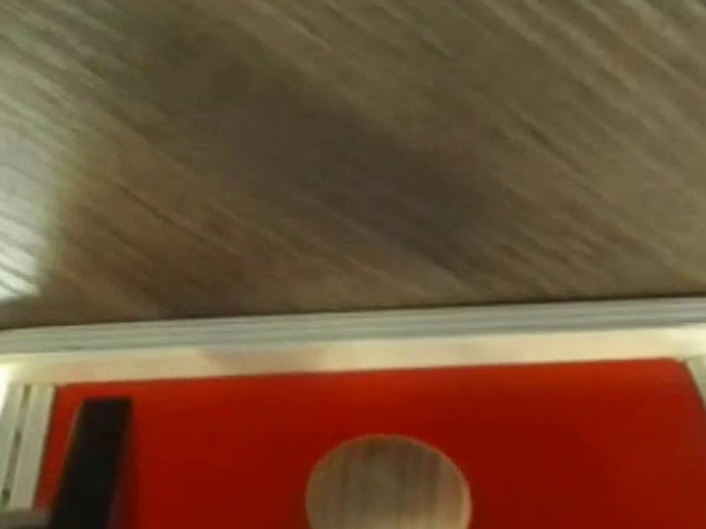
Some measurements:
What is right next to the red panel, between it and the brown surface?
A pale, light-coloured edge strip runs between the red panel and the brown surface.
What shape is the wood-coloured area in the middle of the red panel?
Round, like a circle
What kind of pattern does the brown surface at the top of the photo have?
Streaky wood grain
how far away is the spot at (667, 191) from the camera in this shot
The spot at (667, 191) sits about 20.8 cm away.
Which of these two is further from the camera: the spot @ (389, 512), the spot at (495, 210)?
Looks like the spot at (495, 210).
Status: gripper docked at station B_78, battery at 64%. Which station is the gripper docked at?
The gripper is docked at station B_78.
